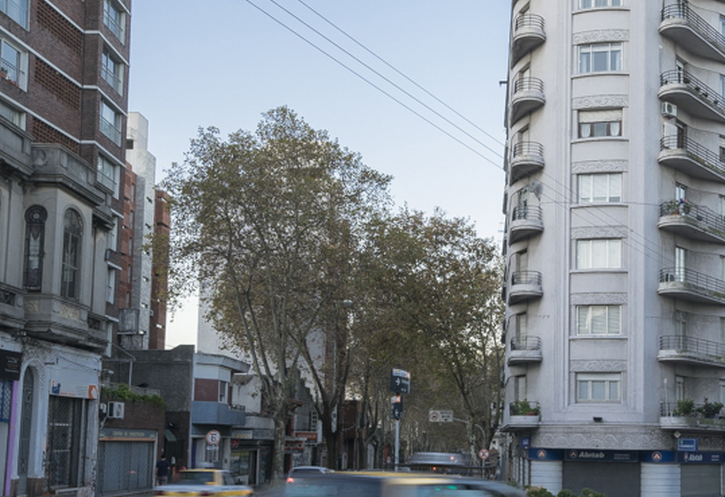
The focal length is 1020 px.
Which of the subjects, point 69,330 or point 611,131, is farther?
point 611,131

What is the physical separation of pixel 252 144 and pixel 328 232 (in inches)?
192

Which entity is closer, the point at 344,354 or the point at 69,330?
the point at 69,330

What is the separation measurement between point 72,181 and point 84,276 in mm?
3931

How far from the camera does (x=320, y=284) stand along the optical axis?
46.0 m

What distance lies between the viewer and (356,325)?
49.3 meters

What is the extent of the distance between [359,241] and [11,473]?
1818 centimetres

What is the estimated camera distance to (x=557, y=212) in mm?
45512

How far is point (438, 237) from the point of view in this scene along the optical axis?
50037mm

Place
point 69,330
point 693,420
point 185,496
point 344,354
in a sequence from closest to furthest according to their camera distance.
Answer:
point 185,496 → point 69,330 → point 693,420 → point 344,354

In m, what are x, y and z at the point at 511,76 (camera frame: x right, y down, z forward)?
(7.46, -8.63, 50.87)

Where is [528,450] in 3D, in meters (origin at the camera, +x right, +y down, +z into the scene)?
(7.42, 9.05, 44.76)

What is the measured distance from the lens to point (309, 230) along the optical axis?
44910 millimetres

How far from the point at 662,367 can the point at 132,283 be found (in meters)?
38.0

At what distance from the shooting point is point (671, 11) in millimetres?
46428

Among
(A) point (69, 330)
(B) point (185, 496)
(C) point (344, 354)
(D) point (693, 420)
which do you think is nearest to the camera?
(B) point (185, 496)

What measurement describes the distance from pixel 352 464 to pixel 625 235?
40572 mm

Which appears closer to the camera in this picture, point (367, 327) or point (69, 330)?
point (69, 330)

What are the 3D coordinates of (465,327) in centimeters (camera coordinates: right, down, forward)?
(545, 420, 5354)

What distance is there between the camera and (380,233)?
46153mm

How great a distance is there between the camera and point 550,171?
151ft

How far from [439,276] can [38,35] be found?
21.0 meters

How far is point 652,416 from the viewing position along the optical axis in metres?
43.0
